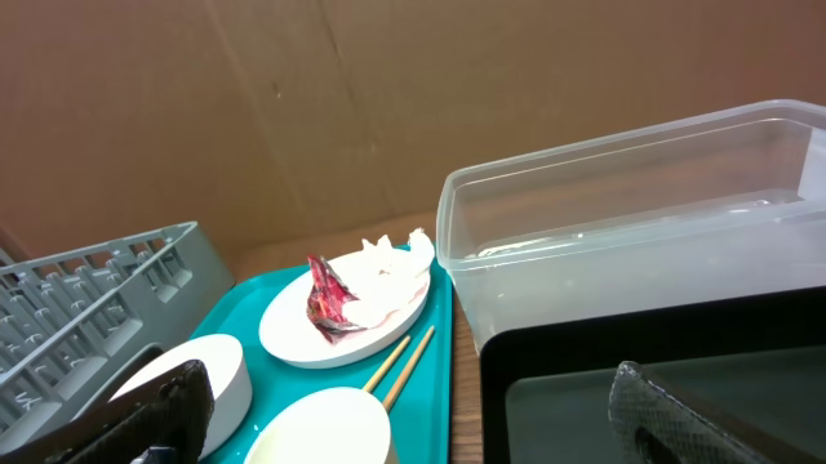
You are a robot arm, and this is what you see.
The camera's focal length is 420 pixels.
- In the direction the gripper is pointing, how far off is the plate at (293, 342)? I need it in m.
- Roughly 0.262 meters ahead of the tips.
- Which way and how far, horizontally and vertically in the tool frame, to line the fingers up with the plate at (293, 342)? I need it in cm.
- Move 11.8 centimeters to the left and 20.6 centimeters down.
